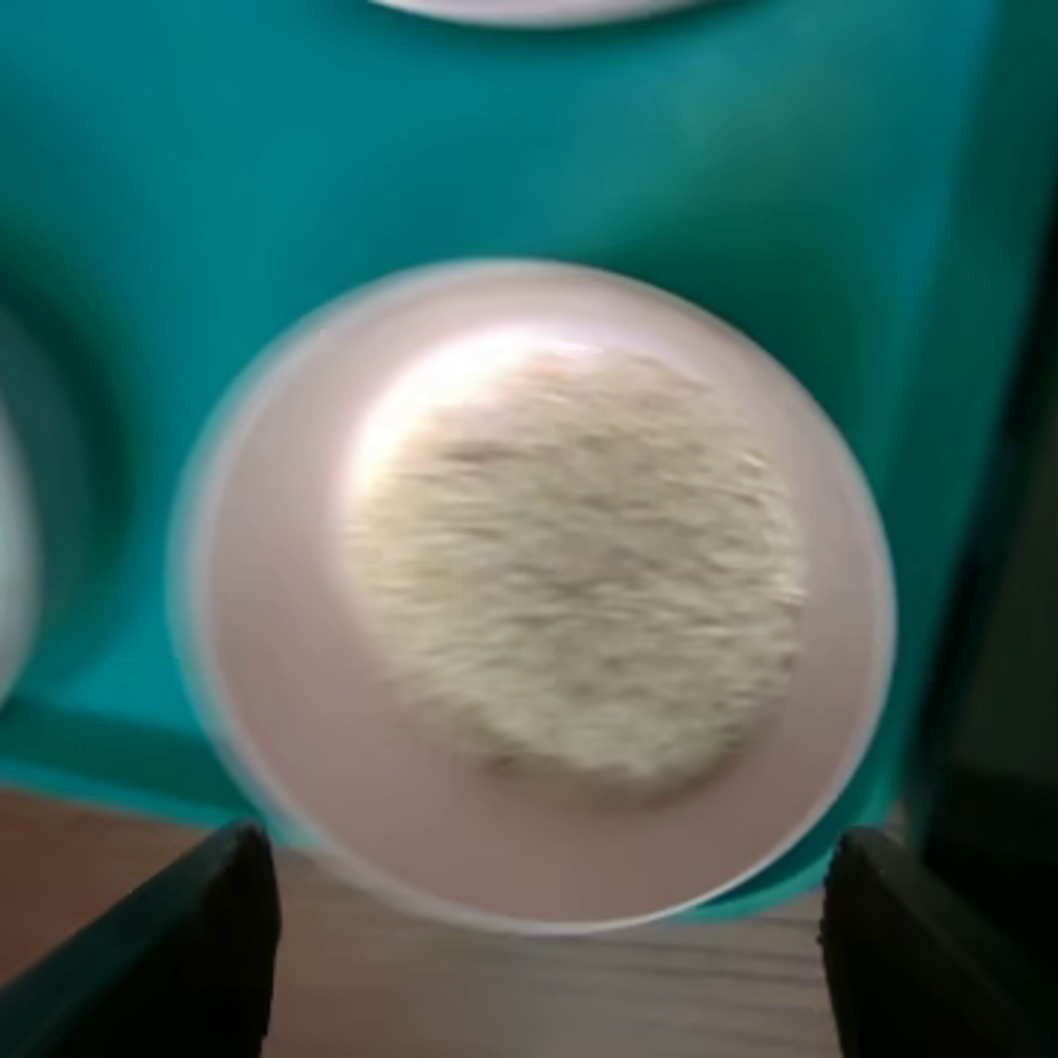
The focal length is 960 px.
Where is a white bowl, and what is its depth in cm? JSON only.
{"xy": [492, 856], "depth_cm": 19.0}
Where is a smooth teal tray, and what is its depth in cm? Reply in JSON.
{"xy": [180, 163], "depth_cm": 20.0}
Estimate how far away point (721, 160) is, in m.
0.184
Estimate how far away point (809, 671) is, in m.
0.180
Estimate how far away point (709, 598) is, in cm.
19.0
